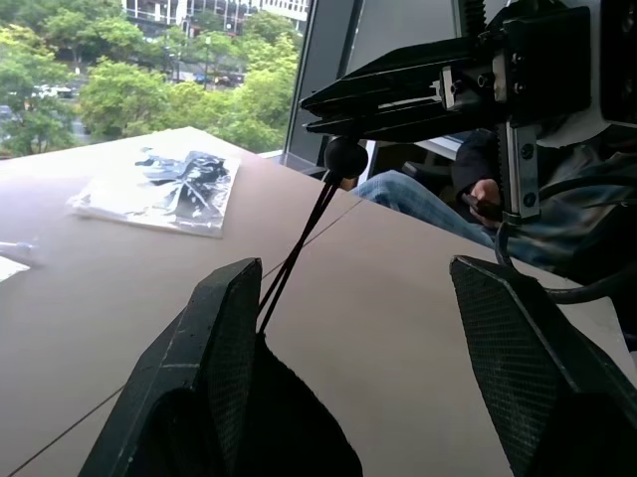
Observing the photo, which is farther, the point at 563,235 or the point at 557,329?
the point at 563,235

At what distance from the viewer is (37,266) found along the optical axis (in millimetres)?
363

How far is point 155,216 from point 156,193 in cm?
6.0

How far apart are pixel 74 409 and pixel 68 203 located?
30.3 centimetres

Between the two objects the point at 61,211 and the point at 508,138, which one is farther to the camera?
the point at 61,211

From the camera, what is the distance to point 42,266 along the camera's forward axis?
1.194 ft

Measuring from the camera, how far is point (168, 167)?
24.03 inches

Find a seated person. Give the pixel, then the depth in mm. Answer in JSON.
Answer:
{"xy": [478, 188], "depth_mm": 905}

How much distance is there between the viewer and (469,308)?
0.095 meters

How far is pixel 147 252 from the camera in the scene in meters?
0.420

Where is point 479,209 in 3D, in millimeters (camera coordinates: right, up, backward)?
(359, 69, -879)

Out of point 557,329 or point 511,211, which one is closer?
point 557,329

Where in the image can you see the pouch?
(288, 427)

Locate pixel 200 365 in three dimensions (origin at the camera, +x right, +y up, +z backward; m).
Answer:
(-0.019, -0.020, -0.061)

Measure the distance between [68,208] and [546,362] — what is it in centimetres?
52.4

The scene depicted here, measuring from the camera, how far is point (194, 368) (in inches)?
2.38

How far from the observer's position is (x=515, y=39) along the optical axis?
134mm

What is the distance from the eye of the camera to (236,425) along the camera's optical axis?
74 mm

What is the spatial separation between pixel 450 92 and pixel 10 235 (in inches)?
17.52
